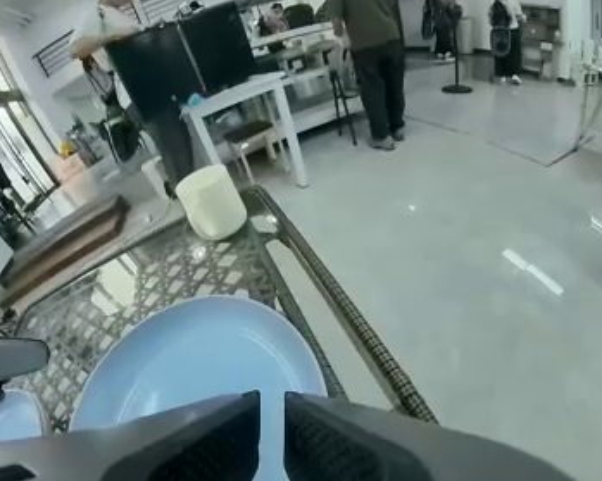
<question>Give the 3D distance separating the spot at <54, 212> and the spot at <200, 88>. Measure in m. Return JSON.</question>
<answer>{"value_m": 3.31}</answer>
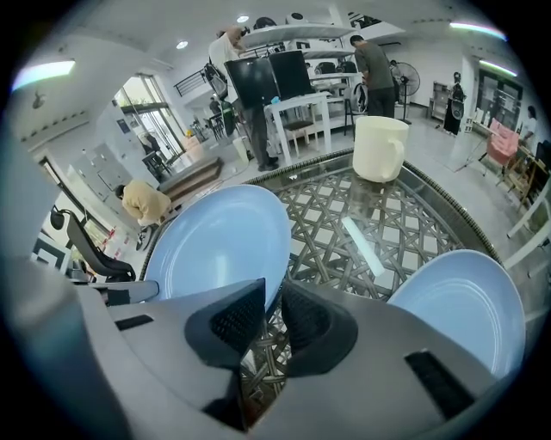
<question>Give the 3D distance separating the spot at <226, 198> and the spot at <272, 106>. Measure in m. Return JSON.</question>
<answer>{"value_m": 1.21}</answer>
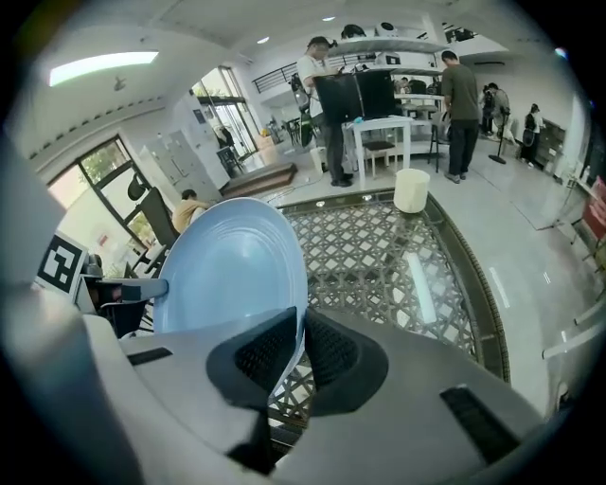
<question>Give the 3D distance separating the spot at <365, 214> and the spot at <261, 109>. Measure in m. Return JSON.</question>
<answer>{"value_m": 7.12}</answer>
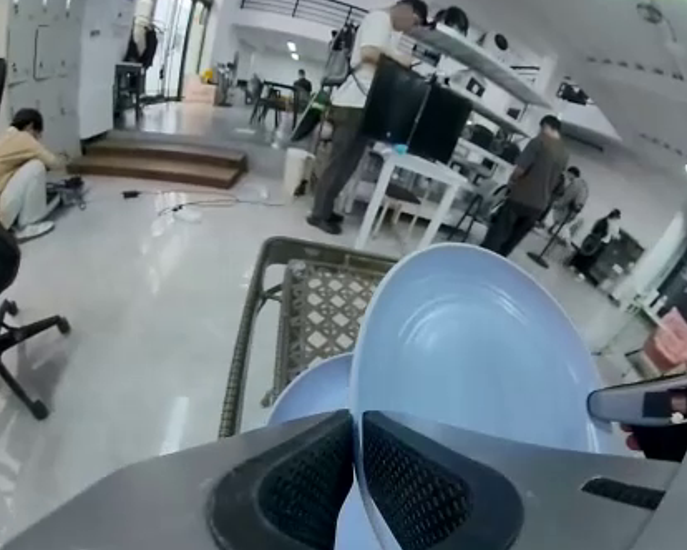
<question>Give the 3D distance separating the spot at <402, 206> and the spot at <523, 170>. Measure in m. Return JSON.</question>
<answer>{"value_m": 1.12}</answer>
